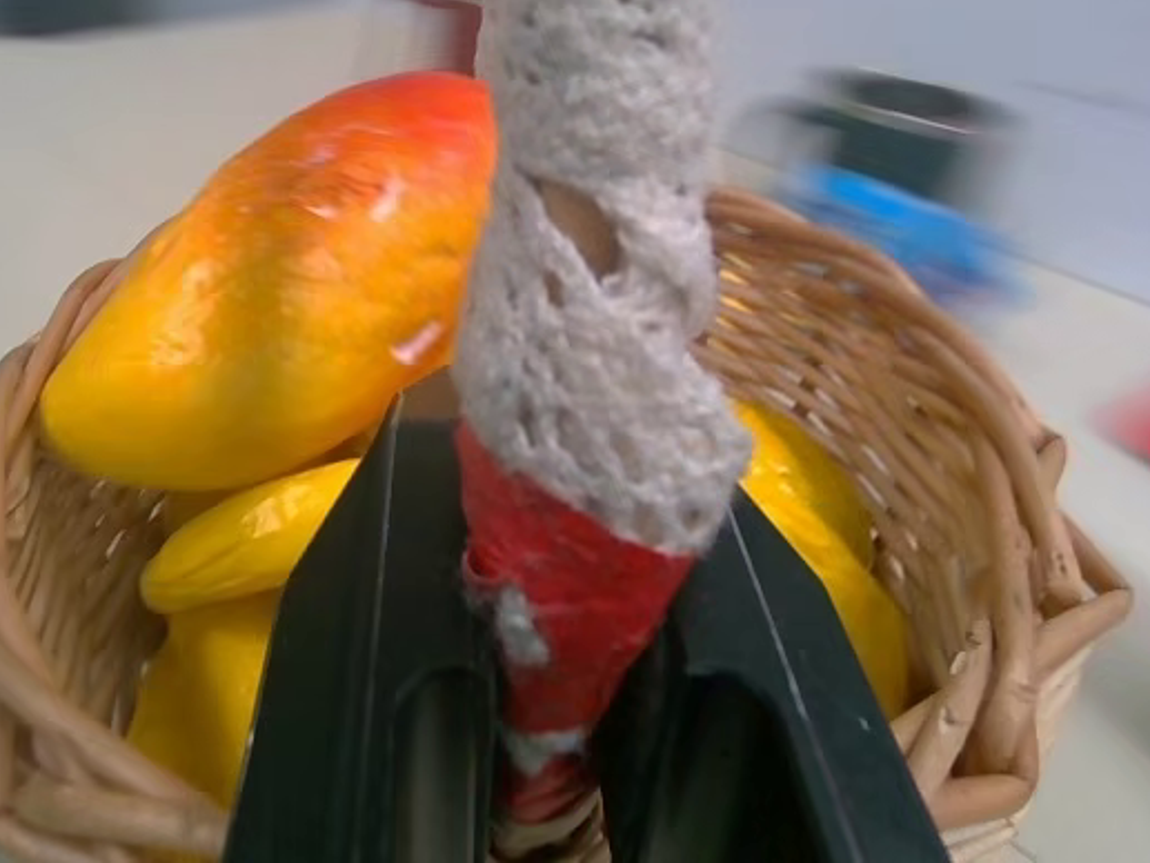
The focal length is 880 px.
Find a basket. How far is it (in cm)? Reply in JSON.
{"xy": [964, 452], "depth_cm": 17.1}
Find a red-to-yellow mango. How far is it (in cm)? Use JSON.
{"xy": [261, 330], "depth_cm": 14.3}
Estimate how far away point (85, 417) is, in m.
0.143
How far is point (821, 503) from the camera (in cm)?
19.9
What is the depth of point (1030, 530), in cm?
15.6
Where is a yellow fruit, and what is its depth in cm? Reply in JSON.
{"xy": [241, 546], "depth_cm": 13.9}
